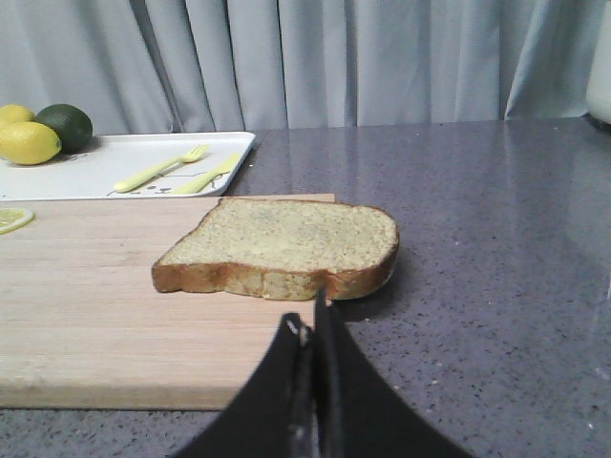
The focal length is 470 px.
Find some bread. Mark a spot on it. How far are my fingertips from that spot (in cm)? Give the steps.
Where the fingertips would meet: pixel (314, 346), depth ≈ 11.7 cm
Bread: pixel (287, 244), depth ≈ 29.9 cm
Ahead = object depth - fingertip depth = 29.9 - 11.7 = 18.2 cm
Right of the fingertips ≈ -1.2 cm
Down from the fingertips ≈ -1.5 cm
Distance = √(ahead² + right² + down²) = √(18.2² + (-1.2)² + (-1.5)²) = 18.3 cm
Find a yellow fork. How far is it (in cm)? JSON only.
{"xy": [158, 171], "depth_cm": 54.1}
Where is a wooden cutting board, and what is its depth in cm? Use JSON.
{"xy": [87, 287], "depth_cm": 29.8}
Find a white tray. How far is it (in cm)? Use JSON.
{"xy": [87, 167], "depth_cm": 60.1}
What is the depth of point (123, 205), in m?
0.428
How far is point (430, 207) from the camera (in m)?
0.430
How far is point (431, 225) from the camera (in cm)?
39.3
